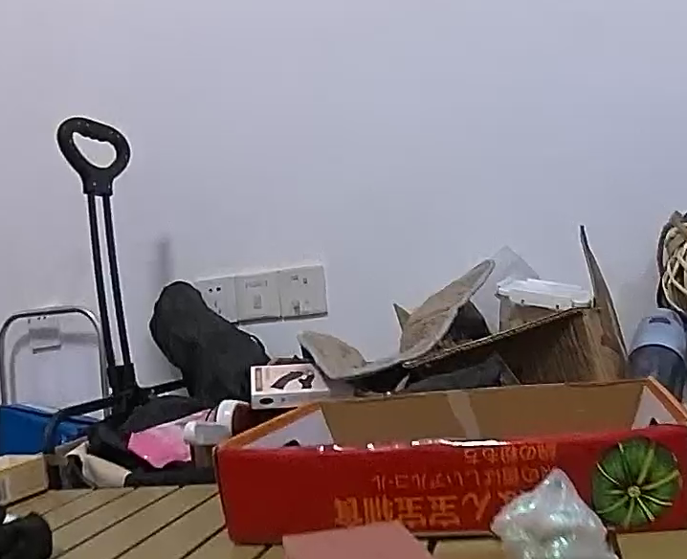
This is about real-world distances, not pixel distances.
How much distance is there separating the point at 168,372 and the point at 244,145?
449 mm

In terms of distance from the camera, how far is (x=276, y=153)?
4.324 feet

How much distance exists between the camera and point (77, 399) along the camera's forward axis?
1.410m

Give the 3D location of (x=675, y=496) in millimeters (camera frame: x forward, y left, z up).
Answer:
(399, -210, -133)

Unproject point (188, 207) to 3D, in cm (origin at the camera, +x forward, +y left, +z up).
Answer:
(136.3, 30.0, 14.6)

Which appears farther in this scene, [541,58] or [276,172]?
[276,172]

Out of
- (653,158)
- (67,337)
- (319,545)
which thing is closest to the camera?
(319,545)

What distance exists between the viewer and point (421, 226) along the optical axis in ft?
4.082

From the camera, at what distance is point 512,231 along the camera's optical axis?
47.26 inches

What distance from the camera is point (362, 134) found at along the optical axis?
127.5 centimetres

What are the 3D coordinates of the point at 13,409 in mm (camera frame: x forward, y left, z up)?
(1328, 679, -230)

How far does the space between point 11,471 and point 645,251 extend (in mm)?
1016

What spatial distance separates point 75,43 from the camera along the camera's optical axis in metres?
1.448

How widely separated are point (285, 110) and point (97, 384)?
0.652 metres

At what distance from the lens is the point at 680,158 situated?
3.691 feet

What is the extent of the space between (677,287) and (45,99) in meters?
1.325

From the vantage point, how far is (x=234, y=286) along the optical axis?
1.333 metres

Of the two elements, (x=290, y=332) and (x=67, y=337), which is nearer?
(x=290, y=332)

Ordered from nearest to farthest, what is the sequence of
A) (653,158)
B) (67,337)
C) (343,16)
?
1. (653,158)
2. (343,16)
3. (67,337)

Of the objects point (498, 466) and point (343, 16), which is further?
point (343, 16)

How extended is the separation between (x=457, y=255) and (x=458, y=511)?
0.819m

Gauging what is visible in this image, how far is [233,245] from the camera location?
1337 mm

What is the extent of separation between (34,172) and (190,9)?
477 millimetres
